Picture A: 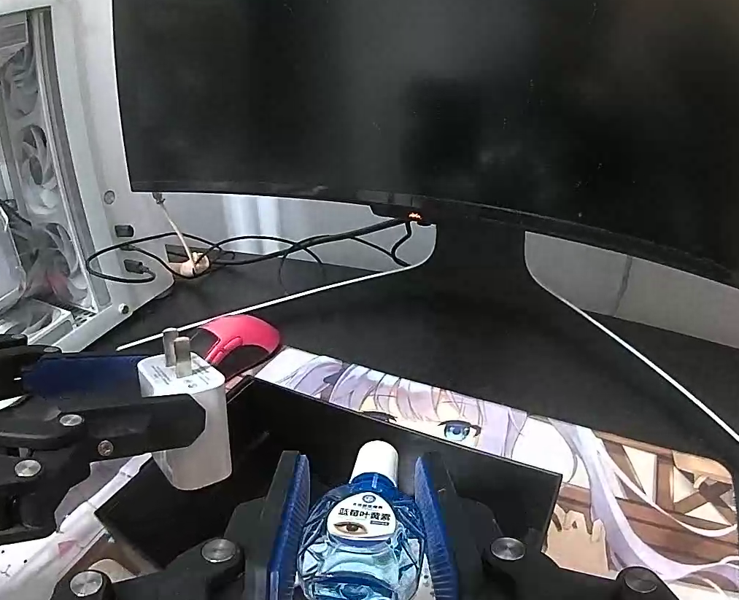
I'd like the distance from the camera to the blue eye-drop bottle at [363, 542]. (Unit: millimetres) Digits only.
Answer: 90
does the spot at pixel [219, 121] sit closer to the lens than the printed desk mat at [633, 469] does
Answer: No.
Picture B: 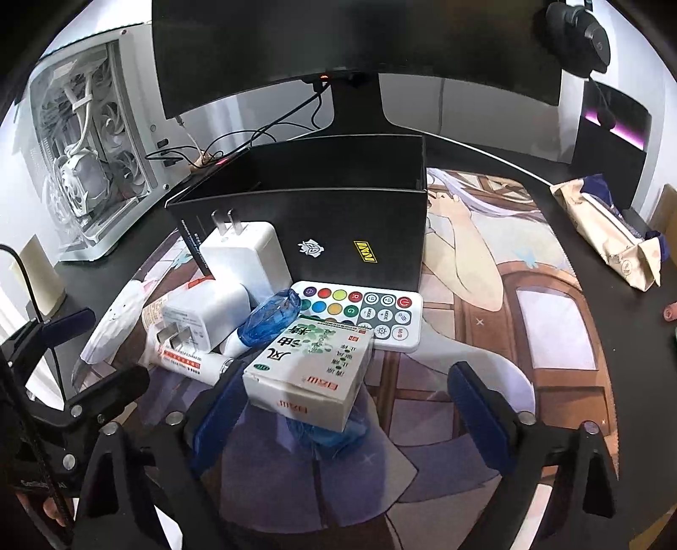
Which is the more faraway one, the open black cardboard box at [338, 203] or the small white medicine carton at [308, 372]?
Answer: open black cardboard box
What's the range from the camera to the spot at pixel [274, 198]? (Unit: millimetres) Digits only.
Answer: 128
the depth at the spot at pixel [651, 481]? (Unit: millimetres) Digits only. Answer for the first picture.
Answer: 234
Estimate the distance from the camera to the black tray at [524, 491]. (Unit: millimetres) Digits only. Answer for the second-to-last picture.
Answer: 179
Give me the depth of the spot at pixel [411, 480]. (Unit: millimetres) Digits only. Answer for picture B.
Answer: 91
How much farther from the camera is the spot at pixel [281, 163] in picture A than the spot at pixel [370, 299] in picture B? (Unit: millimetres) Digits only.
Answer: 158
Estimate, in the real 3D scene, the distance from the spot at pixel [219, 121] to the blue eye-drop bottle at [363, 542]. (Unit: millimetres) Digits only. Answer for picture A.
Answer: 326
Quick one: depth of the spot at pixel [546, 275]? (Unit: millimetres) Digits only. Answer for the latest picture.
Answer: 162
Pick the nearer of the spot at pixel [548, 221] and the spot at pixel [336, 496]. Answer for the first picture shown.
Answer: spot at pixel [336, 496]
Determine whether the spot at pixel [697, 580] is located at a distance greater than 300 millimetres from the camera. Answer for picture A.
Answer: No.
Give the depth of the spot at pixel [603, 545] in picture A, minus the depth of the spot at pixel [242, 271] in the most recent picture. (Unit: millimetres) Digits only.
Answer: 57
